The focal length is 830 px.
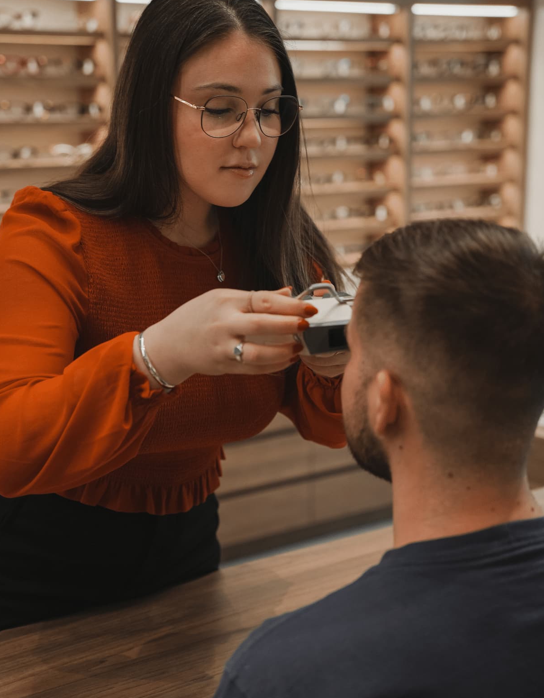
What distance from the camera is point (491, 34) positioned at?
5139 mm

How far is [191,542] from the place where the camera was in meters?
1.48

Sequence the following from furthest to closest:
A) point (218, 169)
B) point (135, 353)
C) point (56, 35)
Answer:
point (56, 35), point (218, 169), point (135, 353)

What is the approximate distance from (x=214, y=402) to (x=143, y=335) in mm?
329

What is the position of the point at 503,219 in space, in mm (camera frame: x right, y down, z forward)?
(1515, -849, 5430)

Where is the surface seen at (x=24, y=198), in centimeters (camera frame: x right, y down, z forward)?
(-39, -24, 128)

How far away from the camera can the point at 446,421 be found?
83 centimetres

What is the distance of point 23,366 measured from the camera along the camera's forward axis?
3.74ft

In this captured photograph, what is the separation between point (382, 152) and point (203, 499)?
3661 millimetres

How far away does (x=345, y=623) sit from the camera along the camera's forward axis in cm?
78

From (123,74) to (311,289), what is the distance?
568 mm

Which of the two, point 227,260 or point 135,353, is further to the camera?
point 227,260

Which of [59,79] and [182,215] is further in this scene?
[59,79]

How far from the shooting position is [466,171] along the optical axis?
17.8 feet

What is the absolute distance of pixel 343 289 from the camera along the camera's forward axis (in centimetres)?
156

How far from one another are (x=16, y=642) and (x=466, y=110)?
4447mm

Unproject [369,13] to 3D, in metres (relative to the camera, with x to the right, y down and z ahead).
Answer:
(0.55, -1.90, 4.67)

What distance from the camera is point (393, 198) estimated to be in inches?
191

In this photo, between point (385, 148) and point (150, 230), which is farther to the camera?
point (385, 148)

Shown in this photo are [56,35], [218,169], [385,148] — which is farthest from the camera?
[385,148]

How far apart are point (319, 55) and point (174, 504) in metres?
3.82

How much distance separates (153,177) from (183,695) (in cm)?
79

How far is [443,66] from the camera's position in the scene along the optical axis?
16.4ft
